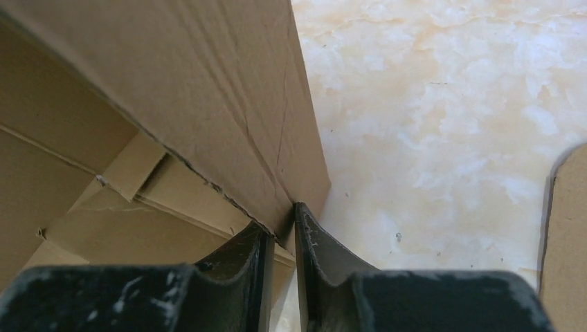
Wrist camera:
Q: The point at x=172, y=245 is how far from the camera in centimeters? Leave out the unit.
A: 22.2
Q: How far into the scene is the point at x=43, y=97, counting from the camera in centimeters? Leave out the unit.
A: 18.0
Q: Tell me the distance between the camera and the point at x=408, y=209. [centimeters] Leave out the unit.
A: 20.2
